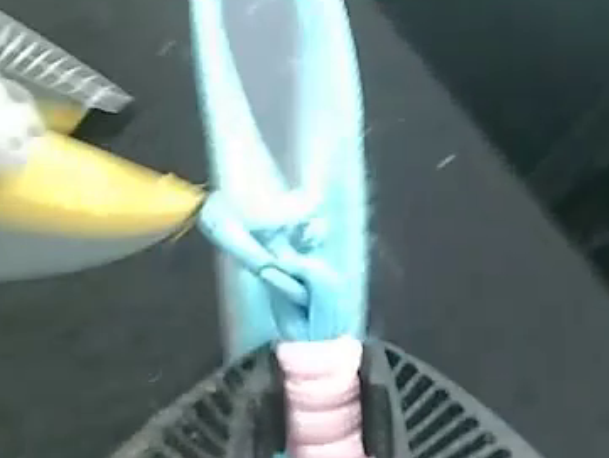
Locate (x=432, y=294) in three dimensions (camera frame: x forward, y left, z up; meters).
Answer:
(0.416, -0.071, -0.036)

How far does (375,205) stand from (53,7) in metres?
0.202

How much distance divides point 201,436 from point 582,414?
0.357 m

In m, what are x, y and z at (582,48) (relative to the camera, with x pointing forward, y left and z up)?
(0.672, -0.250, 0.162)

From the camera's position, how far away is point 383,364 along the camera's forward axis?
12.5cm

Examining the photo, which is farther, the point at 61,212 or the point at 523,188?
the point at 523,188

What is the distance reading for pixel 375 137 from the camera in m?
0.473

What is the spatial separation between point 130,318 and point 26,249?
0.590ft

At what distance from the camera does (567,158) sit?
718 millimetres

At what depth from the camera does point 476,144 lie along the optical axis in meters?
0.515

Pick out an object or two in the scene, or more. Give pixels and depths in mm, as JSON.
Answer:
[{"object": "slider", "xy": [272, 261], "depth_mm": 139}]

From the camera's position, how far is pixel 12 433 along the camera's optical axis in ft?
0.948

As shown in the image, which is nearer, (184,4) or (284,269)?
(284,269)

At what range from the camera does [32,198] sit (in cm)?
15.0

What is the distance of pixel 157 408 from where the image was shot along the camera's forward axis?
1.038 feet

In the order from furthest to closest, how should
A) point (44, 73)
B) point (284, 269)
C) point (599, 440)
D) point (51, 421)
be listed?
point (599, 440), point (51, 421), point (44, 73), point (284, 269)

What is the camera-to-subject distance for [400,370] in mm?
122

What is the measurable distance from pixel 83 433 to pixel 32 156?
0.586 ft
